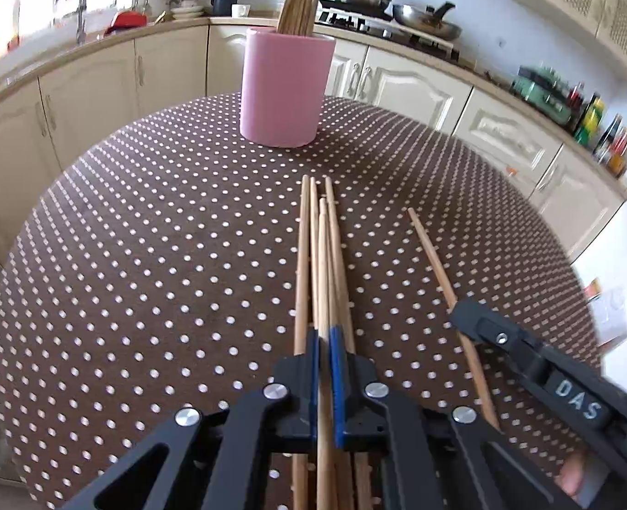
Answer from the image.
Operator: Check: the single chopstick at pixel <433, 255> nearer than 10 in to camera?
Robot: Yes.
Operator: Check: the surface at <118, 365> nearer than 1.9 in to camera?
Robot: No.
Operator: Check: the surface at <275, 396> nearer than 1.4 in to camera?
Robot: No.
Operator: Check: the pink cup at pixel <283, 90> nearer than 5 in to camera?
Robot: No.
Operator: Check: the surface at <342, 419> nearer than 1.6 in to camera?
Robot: No.
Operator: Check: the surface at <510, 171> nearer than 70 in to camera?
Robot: Yes.
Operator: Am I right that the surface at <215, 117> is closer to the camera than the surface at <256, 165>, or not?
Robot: No.
